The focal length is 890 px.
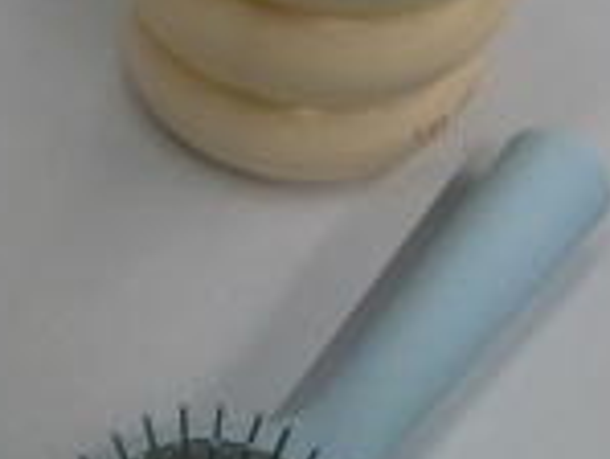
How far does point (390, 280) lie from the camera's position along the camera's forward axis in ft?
0.782

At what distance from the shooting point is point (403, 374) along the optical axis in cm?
20.5

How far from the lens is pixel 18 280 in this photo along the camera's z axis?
224mm

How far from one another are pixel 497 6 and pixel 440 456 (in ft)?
0.351

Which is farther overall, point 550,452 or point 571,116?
point 571,116

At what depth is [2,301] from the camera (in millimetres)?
220

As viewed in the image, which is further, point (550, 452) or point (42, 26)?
point (42, 26)

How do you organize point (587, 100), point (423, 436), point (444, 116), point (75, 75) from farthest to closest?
point (587, 100), point (75, 75), point (444, 116), point (423, 436)

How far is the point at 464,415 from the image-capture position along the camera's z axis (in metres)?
0.223

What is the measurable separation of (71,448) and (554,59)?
0.619ft

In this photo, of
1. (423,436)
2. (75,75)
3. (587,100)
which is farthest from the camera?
(587,100)

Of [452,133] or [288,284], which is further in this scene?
[452,133]

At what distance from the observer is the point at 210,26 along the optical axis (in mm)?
200

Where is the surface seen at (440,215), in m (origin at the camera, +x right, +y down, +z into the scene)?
(0.037, -0.004, 0.251)

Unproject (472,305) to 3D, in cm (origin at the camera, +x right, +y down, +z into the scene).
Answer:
(3.9, 1.7, 21.3)

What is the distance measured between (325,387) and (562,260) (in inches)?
2.78

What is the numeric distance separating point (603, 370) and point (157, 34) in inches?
5.54

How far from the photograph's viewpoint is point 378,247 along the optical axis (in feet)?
0.798

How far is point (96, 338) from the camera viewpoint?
21.9cm

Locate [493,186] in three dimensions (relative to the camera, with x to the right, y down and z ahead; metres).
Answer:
(0.047, -0.011, 0.229)

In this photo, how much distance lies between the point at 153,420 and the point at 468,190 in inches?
4.31

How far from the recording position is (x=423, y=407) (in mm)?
206

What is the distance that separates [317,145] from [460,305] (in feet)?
0.174
